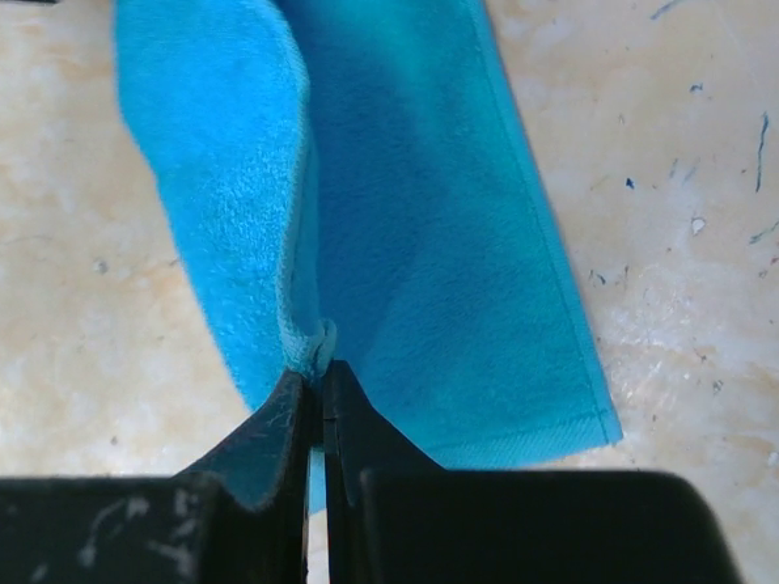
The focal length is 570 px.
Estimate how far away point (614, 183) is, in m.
0.20
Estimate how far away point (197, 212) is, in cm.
23.6
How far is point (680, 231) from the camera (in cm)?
19.2
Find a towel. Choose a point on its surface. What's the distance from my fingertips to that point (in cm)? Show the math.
Where the fingertips would meet: pixel (324, 370), depth: about 14.9 cm
Towel: pixel (317, 105), depth: about 21.7 cm
Forward = object depth - fingertip depth = 21.7 - 14.9 = 6.8 cm
Right of the fingertips: about -0.5 cm
Down from the fingertips: about -9.2 cm
Distance = sqrt(forward^2 + right^2 + down^2) = sqrt(6.8^2 + (-0.5)^2 + (-9.2)^2) = 11.5 cm
